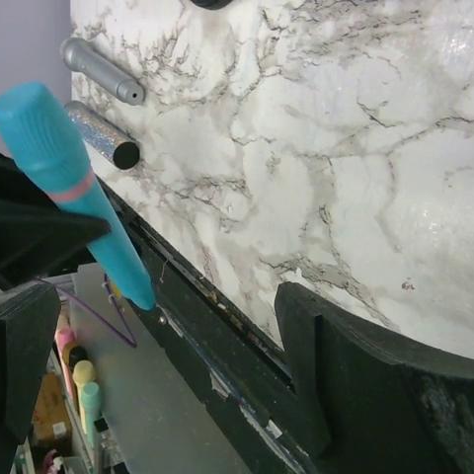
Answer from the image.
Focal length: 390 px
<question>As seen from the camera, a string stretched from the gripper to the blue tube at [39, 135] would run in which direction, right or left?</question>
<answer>left</answer>
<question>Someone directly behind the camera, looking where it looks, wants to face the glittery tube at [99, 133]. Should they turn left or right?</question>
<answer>left</answer>
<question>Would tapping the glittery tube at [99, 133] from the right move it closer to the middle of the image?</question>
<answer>no</answer>
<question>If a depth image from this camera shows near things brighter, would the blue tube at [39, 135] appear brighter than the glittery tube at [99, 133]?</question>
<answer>yes</answer>
